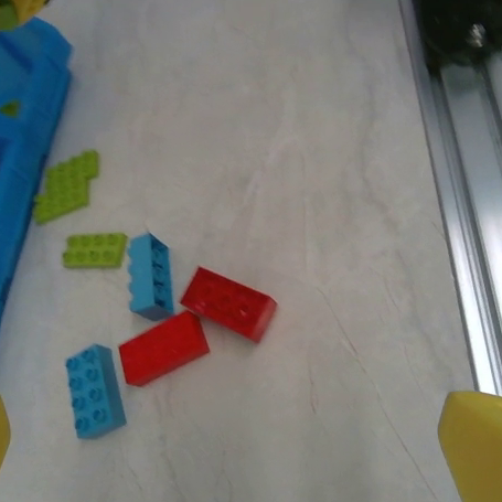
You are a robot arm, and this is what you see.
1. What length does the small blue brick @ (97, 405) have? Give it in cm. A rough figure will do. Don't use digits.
Six centimetres
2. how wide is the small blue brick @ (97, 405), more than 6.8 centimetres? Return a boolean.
False
